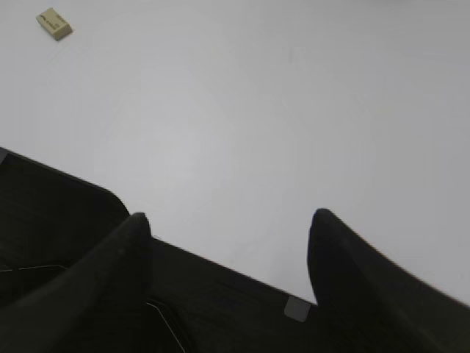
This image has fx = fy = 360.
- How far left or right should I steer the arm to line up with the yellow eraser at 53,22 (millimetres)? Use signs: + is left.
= 185
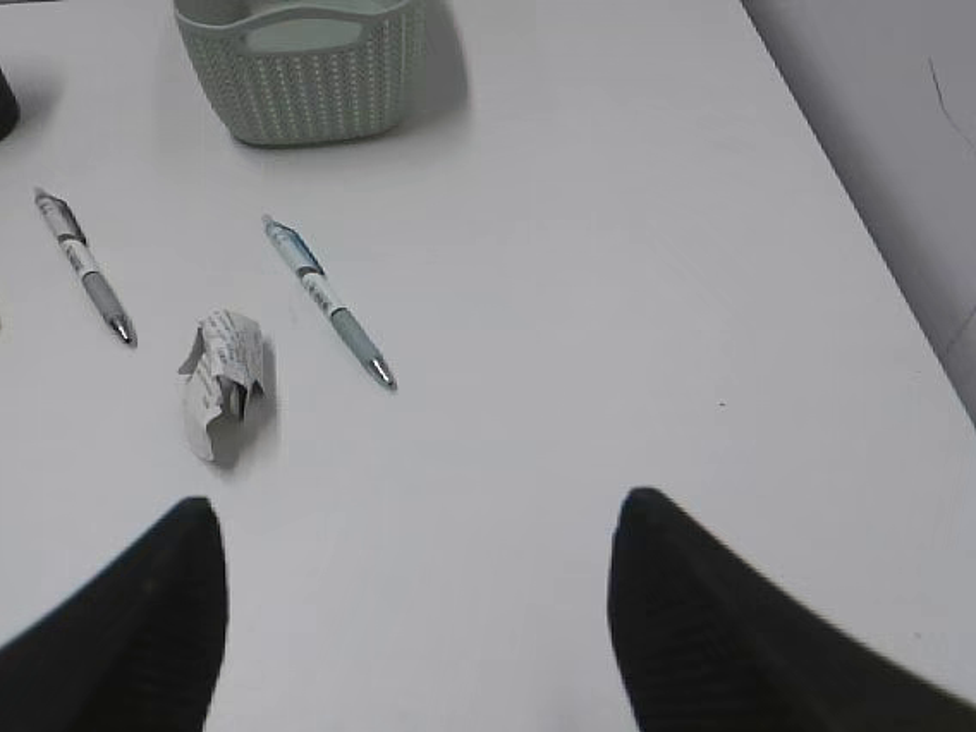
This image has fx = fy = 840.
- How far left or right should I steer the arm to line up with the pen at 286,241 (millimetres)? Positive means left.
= 70
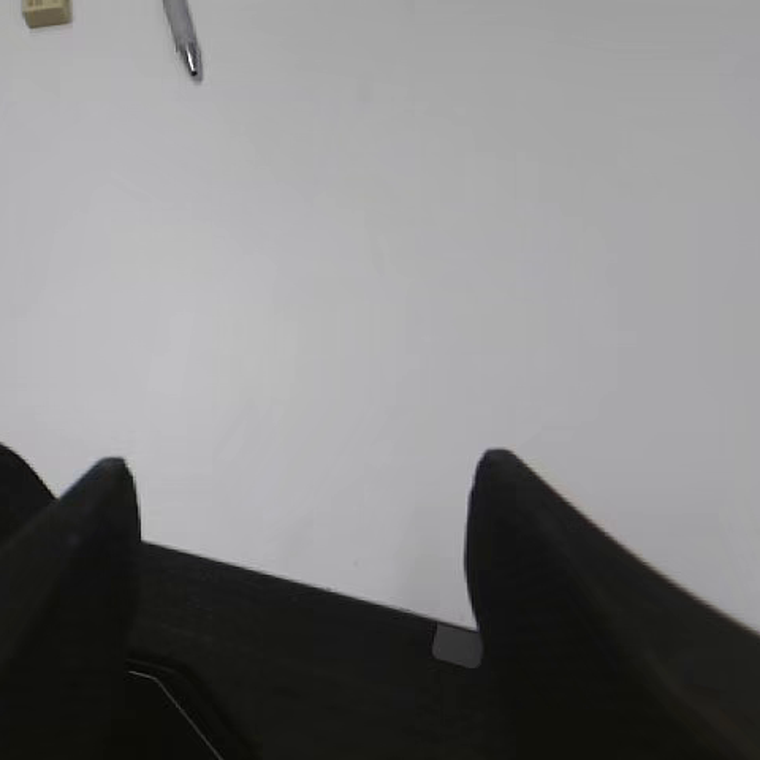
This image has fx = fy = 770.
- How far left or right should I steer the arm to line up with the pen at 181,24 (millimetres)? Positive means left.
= 58
